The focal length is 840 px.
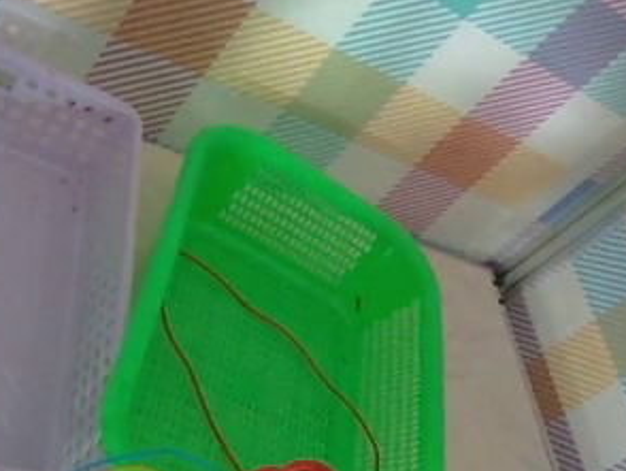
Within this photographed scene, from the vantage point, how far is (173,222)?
62.2 centimetres

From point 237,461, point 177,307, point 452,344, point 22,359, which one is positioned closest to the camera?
point 22,359

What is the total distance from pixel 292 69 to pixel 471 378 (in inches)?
14.85

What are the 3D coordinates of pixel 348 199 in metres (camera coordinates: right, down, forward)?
(0.034, -0.032, 0.775)

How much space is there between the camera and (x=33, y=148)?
70.4 cm

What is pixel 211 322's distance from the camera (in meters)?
0.710

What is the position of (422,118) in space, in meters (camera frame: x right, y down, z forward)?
(0.115, -0.120, 0.874)

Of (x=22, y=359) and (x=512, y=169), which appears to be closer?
(x=22, y=359)

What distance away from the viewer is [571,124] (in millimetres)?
919

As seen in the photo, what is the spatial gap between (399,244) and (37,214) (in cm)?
31.7

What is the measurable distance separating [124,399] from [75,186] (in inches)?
10.34

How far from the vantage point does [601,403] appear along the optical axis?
95.7 centimetres

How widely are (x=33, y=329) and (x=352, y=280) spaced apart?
0.320m

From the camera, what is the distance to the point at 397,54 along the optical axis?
0.805 meters

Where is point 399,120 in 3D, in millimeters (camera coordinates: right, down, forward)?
(91, -117, 872)

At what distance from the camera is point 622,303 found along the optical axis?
97.4 centimetres

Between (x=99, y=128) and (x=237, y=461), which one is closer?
(x=237, y=461)

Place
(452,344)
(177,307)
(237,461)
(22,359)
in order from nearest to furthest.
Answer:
(22,359) < (237,461) < (177,307) < (452,344)

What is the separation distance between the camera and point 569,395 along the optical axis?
0.998 metres

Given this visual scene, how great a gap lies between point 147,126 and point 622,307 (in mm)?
578

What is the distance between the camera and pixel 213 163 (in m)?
0.724

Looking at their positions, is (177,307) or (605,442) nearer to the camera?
(177,307)

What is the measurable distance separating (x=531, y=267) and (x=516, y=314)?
65 mm
